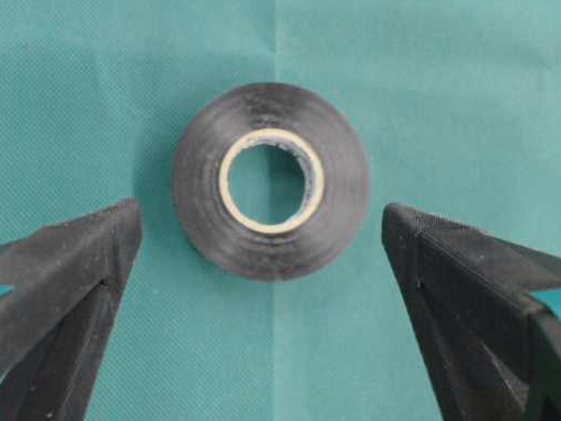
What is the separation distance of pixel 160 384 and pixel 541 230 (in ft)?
0.522

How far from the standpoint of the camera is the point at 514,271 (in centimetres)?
11.2

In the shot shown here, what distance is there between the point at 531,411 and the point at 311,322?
169 mm

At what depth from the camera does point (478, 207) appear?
0.277 meters

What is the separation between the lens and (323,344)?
0.264 metres

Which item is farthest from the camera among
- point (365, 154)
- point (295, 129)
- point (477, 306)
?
point (365, 154)

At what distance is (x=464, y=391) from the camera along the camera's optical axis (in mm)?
128

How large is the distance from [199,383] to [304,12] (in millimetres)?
146

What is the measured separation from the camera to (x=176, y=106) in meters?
0.261

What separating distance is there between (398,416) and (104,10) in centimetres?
18.8

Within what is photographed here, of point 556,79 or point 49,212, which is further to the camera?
point 556,79

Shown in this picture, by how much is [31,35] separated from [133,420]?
146 millimetres

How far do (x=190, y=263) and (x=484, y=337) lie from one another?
161 mm

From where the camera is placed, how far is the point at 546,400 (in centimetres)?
9.2

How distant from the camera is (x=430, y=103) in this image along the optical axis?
0.910 feet

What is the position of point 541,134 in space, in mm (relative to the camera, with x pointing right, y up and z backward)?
(105, 31, -284)

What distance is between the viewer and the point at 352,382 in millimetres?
264

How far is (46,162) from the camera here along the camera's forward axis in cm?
25.2

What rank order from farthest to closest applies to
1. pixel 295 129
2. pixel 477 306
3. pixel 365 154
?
1. pixel 365 154
2. pixel 295 129
3. pixel 477 306

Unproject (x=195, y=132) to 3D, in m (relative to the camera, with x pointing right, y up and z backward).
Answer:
(-0.030, 0.028, -0.244)

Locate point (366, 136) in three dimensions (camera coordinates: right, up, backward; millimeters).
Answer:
(33, 29, -272)

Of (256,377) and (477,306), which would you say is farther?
(256,377)

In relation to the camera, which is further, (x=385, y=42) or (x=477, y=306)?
(x=385, y=42)
